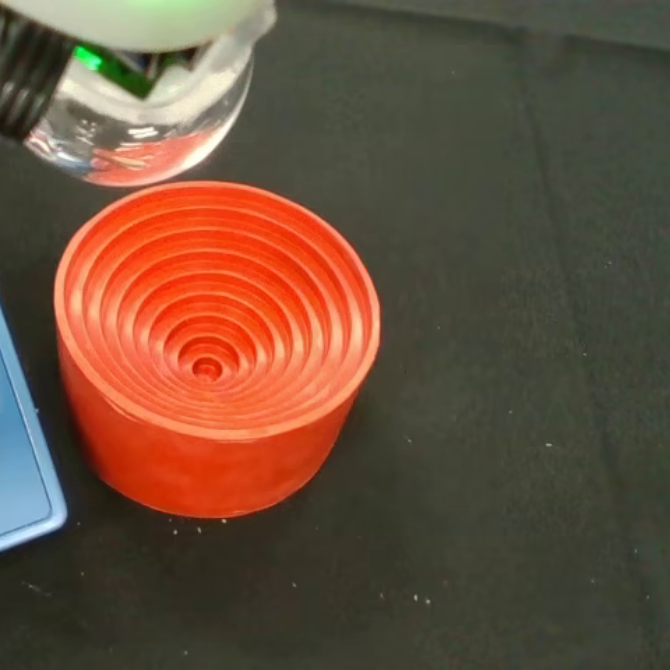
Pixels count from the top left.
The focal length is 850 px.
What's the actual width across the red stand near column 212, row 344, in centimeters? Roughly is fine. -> 9 cm.
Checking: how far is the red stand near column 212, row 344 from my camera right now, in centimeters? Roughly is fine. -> 28 cm.
